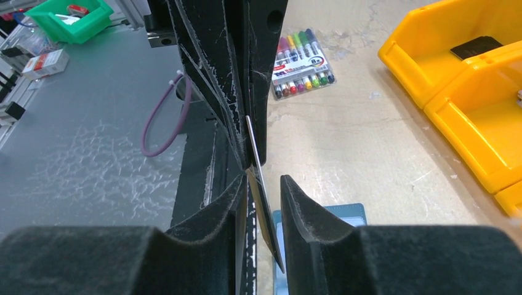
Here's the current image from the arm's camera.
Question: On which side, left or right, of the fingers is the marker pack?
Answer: right

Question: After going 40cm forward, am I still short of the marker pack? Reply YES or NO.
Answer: NO

